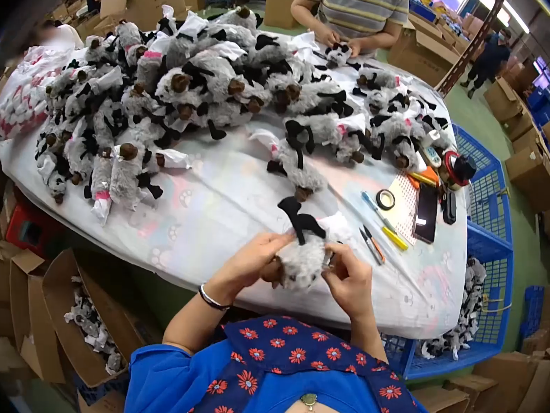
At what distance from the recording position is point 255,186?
19.14 inches

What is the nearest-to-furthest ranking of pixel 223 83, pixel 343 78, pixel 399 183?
pixel 223 83
pixel 399 183
pixel 343 78

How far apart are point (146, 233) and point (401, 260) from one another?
1.991 feet

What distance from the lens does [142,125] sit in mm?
415

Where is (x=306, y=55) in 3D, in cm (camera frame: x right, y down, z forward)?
(9.4, -47.8, 55.7)

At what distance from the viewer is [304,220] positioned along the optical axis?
0.999 ft

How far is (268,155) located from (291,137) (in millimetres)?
94

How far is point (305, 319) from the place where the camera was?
0.40 metres

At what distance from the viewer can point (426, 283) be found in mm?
435

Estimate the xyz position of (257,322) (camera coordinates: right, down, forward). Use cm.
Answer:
(-2.8, 17.3, 29.0)

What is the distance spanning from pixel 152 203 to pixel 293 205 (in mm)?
342

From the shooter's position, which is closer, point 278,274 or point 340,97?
point 278,274

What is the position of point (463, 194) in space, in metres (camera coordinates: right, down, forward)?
(0.665, -0.051, 0.548)

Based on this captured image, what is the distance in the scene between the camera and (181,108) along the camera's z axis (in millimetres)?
421

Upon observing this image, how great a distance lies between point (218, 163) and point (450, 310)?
750 millimetres

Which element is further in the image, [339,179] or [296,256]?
[339,179]

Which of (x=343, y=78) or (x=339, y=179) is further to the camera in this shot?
(x=343, y=78)

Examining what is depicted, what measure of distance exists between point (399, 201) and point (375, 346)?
37.1 cm

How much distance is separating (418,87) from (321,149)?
2.136 ft

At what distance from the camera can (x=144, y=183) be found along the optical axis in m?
0.46

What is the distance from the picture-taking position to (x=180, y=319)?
312mm

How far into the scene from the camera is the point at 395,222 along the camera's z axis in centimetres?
48.8

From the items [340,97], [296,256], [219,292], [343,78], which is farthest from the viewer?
[343,78]
